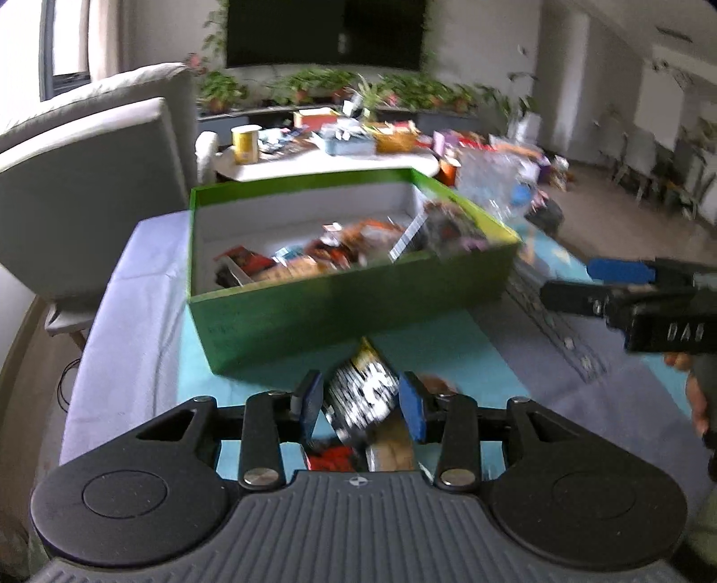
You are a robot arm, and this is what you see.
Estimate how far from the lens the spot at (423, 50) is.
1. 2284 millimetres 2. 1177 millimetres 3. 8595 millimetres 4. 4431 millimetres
1
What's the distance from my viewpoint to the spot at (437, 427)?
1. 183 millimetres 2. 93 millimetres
2
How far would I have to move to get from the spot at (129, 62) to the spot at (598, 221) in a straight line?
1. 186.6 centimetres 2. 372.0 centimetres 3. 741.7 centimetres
2
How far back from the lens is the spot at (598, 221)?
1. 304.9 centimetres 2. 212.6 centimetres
2
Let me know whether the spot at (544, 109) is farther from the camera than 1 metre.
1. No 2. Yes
2
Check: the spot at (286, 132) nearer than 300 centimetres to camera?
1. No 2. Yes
2
